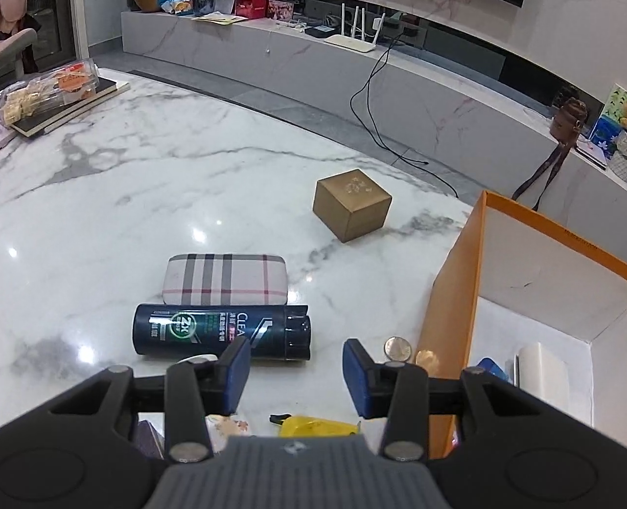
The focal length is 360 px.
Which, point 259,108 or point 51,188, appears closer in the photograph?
point 51,188

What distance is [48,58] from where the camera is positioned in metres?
1.732

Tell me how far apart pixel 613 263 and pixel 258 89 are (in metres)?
1.639

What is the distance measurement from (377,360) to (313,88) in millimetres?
1386

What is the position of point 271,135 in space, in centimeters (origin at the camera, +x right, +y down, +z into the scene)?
(-5.9, -17.2, 50.7)

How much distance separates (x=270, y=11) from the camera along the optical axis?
155.3cm

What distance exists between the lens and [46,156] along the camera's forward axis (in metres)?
0.426

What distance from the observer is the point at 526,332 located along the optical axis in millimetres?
316

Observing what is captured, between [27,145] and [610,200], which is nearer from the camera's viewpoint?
[27,145]

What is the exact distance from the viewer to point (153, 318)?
9.77 inches

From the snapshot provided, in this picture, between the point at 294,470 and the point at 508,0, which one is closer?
the point at 294,470

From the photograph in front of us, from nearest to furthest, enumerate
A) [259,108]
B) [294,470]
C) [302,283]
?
[294,470]
[302,283]
[259,108]

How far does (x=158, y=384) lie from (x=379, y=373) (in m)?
0.061

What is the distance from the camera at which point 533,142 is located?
1.055 meters

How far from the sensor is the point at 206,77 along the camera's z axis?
1.656 m

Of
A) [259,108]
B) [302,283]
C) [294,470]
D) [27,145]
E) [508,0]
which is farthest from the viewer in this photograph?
[259,108]

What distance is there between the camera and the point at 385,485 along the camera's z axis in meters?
0.047

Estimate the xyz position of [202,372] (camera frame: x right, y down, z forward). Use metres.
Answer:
(-0.031, 0.033, 0.095)

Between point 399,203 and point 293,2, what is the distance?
1.598 metres

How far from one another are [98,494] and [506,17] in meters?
1.559

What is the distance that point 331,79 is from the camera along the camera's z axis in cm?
136.7

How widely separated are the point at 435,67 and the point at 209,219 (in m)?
1.294

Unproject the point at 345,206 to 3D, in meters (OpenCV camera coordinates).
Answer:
(0.031, -0.046, 0.349)
